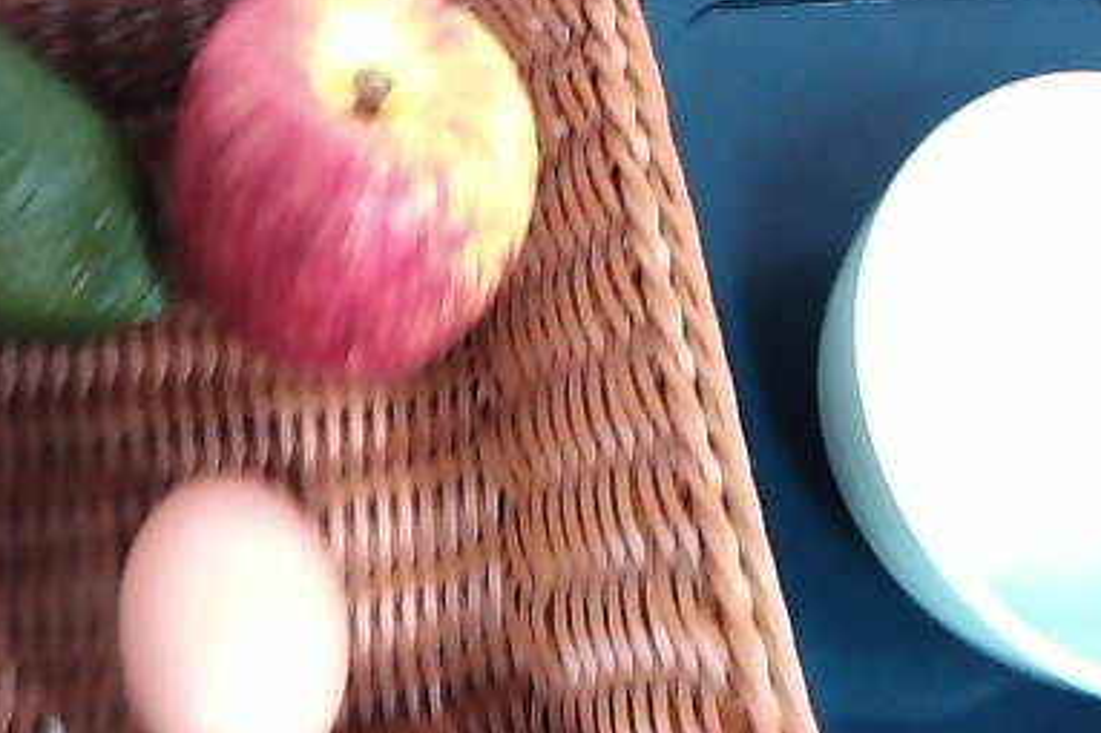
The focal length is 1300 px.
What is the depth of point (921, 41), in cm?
35.5
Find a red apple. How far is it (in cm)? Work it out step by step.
Pixel: (355, 150)
Opposite edges: (177, 144), (529, 202)
Size in the image = √((529 - 177)² + (202 - 144)²) = 357 px
True size ≈ 6.5 cm
Depth = focal length · true size / size in the image = 1300 · 6.5 / 357 = 23.7 cm
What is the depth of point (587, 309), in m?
0.272
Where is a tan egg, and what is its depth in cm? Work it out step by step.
Pixel: (234, 596)
Opposite edges: (119, 635), (346, 635)
Size in the image = 346 - 119 = 227 px
True size ≈ 4.3 cm
Depth = focal length · true size / size in the image = 1300 · 4.3 / 227 = 24.6 cm
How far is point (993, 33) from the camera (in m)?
0.361
